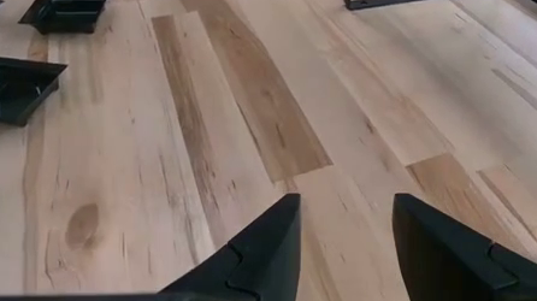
the small square plate at (65,10) relative to the jaws, all three axes please
Measure in m. left 0.248 m, up 0.046 m, forward 0.286 m
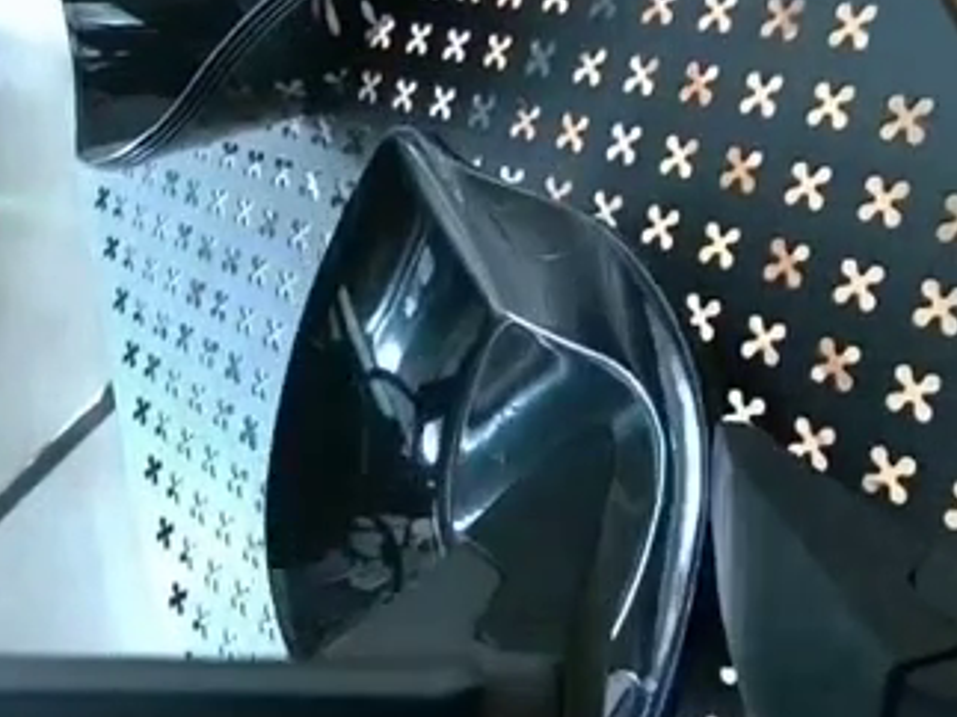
the perforated rack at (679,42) relative to the jaws, all three axes please
Measure in m. right 0.004 m, up 0.043 m, forward 0.059 m
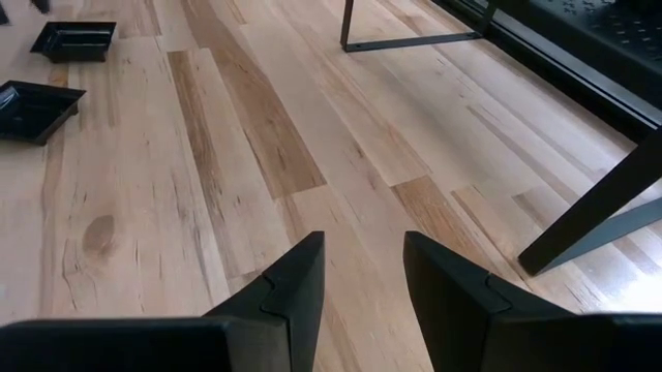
the square plate at (37,106) relative to the jaws, all three axes please
Measure in m. left 0.256 m, up 0.024 m, forward 0.179 m
